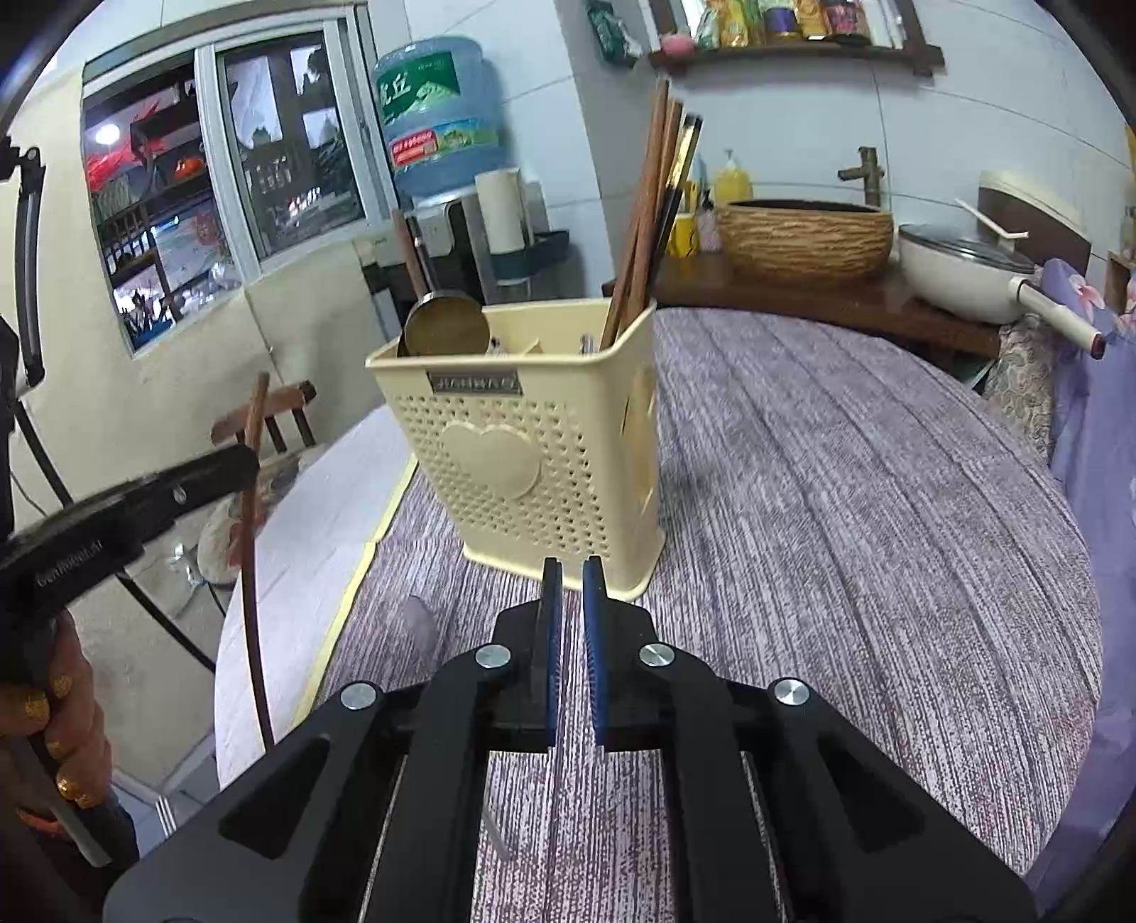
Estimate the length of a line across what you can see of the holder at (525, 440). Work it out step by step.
Actual size ≈ 16.6 cm
Edges: (508, 306), (520, 574)
Apparent size = √((520 − 508)² + (574 − 306)²) = 268 px
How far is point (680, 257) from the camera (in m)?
0.985
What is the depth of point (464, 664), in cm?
7.6
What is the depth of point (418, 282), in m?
0.242
